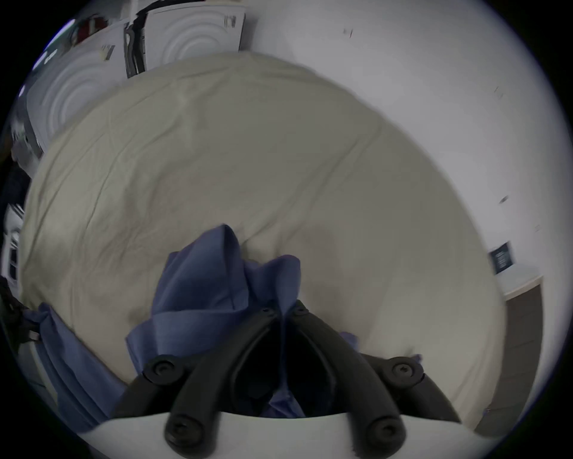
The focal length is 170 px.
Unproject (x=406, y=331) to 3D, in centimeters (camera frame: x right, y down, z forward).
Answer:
(13.2, 11.2, 13.3)

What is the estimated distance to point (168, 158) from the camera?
0.503ft

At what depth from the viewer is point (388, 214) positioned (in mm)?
196

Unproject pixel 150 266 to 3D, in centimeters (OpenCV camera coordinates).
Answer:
(-11.0, 2.9, 10.7)

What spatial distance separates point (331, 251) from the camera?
152 mm

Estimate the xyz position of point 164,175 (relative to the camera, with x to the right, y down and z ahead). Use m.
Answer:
(-0.129, -0.057, 0.143)

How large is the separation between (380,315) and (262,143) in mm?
234

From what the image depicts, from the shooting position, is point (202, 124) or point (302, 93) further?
point (302, 93)

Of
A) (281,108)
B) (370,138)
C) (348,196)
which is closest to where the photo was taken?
(348,196)

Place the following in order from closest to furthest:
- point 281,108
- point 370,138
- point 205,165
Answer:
1. point 205,165
2. point 281,108
3. point 370,138

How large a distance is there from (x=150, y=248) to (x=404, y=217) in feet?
0.975

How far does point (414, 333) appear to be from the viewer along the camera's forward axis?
0.439 feet

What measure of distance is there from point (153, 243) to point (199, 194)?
0.202ft

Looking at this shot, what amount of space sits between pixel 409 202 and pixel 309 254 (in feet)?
0.679

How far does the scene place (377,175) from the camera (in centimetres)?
22.7

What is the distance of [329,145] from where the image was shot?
22.7cm

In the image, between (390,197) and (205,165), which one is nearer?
(205,165)

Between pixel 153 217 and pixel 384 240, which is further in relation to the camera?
pixel 384 240

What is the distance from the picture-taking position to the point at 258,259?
132mm

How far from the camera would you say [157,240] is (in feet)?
0.382

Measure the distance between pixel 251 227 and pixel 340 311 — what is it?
0.106 meters

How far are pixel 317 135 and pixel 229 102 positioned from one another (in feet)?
0.539

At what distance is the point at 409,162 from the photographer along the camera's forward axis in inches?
11.83
